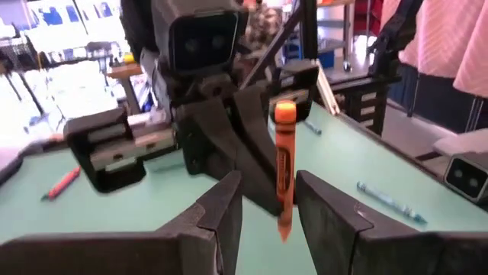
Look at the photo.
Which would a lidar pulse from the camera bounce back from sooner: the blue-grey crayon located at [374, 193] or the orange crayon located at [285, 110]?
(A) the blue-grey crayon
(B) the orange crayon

B

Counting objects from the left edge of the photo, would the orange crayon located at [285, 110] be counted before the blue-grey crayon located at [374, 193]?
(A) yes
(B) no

A

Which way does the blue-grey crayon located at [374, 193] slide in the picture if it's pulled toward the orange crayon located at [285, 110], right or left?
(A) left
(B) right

A

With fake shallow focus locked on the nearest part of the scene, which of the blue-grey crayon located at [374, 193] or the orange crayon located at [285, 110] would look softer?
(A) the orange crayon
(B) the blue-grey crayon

B

